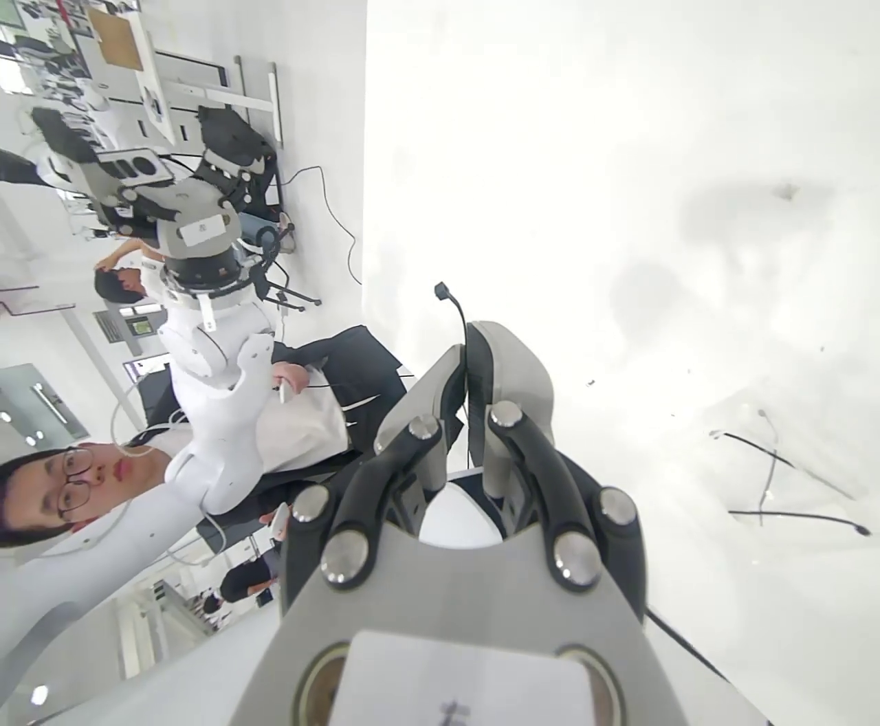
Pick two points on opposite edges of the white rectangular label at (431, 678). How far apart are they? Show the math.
True size ~ 3.4 cm
Opposite edges: (342, 678), (588, 678)
Size in the image = 588 - 342 = 246 px
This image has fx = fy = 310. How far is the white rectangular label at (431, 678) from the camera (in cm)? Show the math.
Distance = focal length * true size / size in the image = 310 * 3.4 / 246 = 4.3 cm
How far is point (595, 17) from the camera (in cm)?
23.9
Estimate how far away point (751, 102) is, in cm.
19.6
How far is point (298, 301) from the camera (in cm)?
290.2
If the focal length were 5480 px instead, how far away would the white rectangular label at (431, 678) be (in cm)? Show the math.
Distance = focal length * true size / size in the image = 5480 * 3.4 / 246 = 75.7 cm
